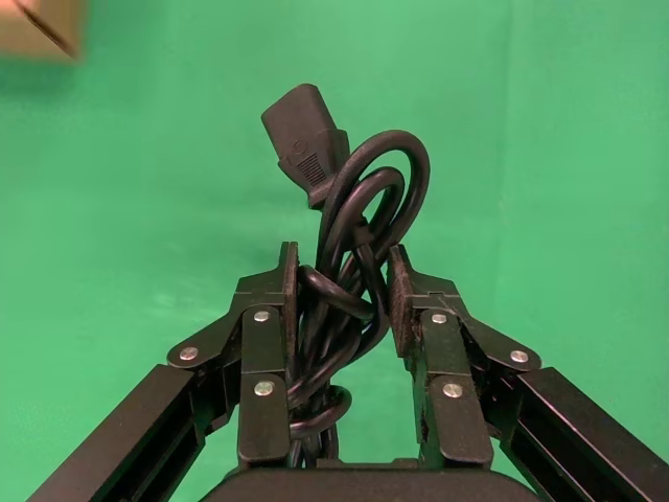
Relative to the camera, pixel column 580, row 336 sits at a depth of 11.4in.
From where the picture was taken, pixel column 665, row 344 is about 11.6in away.
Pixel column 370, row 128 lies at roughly 11.1in from the camera.
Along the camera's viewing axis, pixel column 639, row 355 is 11.5in out.
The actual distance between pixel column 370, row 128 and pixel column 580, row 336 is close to 7.3in.
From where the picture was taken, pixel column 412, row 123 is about 11.2in away.
